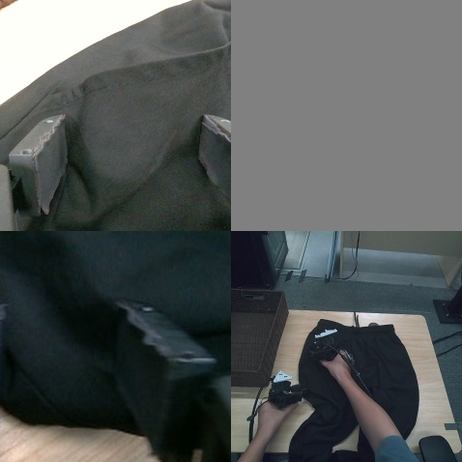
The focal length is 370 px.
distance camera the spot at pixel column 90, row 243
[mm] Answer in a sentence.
The estimated depth of the spot at pixel column 90, row 243 from the camera is 125 mm.
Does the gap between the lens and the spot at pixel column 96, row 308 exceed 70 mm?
Yes
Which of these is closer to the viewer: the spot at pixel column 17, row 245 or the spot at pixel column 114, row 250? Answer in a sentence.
For the spot at pixel column 17, row 245 versus the spot at pixel column 114, row 250, closer to the camera is the spot at pixel column 17, row 245.
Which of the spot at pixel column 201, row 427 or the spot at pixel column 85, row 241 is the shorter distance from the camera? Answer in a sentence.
Weighing the spot at pixel column 201, row 427 against the spot at pixel column 85, row 241 for camera distance, the nearer is the spot at pixel column 201, row 427.
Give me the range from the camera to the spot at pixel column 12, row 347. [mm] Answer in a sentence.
The camera is separated from the spot at pixel column 12, row 347 by 101 mm.
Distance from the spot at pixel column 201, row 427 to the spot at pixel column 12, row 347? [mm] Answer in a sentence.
The straight-line distance between the spot at pixel column 12, row 347 and the spot at pixel column 201, row 427 is 52 mm.
